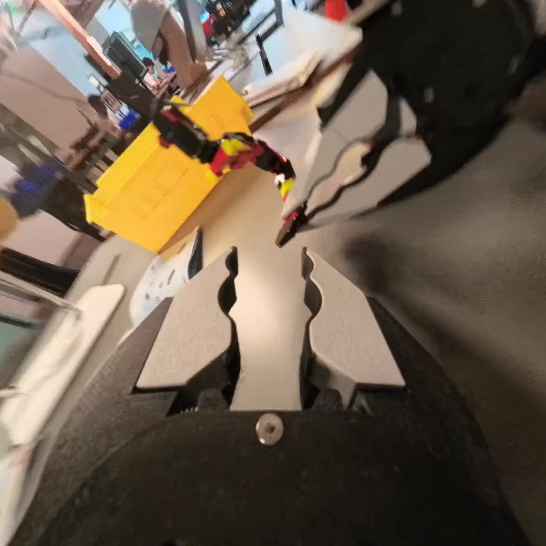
Which of the point at (296,144) and the point at (84,96) is at the greater distance from the camera? Answer: The point at (84,96).
How far is the point at (84,96) to the point at (499,156)? Answer: Approx. 732.8 centimeters.
Of the point at (384,71) and the point at (43,249), which sits deeper in the scene? Answer: The point at (43,249).
Estimate depth: the point at (499,156). Answer: Approx. 15.7 centimeters.
From the camera, how far is the point at (150,30)? Answer: Approx. 119.7 centimeters.
what depth is the point at (76,168) at Answer: Approx. 191.4 centimeters.
